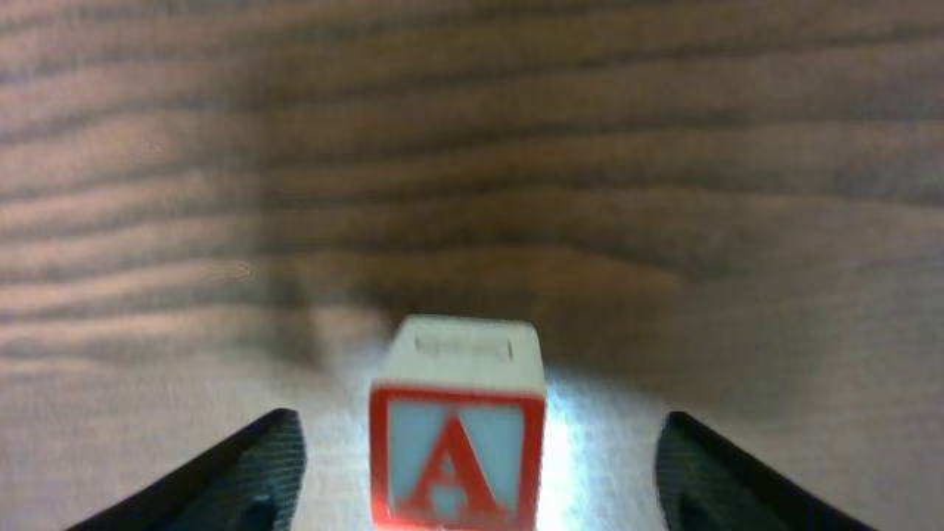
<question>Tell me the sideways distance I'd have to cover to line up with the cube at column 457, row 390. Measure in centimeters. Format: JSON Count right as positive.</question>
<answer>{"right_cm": -0.2}</answer>
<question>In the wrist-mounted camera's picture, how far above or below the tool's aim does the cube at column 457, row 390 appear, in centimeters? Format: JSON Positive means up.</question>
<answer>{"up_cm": 1.8}</answer>
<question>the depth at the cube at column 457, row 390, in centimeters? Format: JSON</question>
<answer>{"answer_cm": 8.0}</answer>
